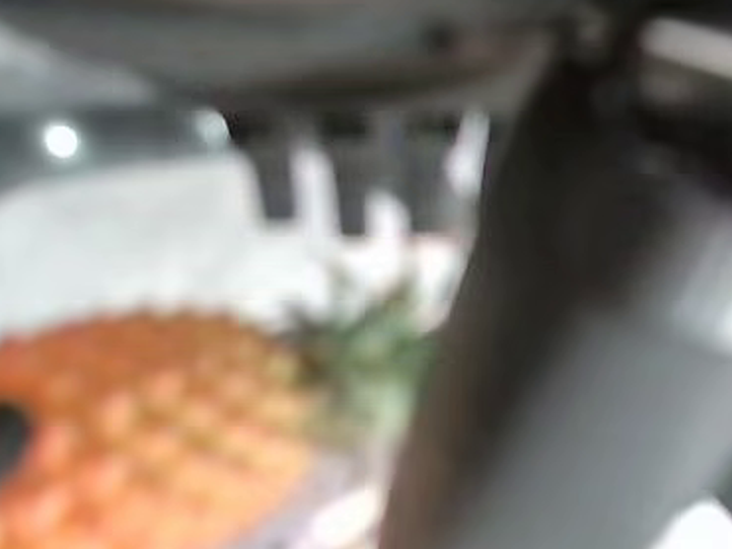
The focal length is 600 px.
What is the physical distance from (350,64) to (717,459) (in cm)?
5.6

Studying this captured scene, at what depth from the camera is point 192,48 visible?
0.217 feet

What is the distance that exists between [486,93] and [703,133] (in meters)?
0.027

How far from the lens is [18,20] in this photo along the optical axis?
0.213 ft

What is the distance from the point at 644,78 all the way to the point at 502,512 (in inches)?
1.89

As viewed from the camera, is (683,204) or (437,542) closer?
(683,204)

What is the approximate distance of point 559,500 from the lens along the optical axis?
0.063m

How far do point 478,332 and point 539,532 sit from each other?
2.4cm

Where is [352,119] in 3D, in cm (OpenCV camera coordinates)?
(-0.3, -3.4, 13.1)

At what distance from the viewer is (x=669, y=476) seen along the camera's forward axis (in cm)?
5.9

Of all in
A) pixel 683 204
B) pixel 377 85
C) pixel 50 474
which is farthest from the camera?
pixel 50 474

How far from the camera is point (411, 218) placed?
0.177m

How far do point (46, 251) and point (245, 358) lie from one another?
21.4 centimetres

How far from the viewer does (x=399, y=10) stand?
54 millimetres

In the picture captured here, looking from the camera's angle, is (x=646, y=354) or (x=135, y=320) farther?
(x=135, y=320)

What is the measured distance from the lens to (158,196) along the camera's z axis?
335mm

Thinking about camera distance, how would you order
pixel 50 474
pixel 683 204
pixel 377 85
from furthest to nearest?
pixel 50 474, pixel 377 85, pixel 683 204

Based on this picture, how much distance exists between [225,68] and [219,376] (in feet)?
0.345

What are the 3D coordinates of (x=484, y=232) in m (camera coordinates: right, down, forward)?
(0.013, -0.004, 0.063)

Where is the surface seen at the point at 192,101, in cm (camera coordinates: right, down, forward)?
(-2.3, -2.3, 8.2)

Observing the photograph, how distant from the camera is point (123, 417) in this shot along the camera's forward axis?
0.145 m

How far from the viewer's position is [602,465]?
0.192 ft

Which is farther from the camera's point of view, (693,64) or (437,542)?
(437,542)
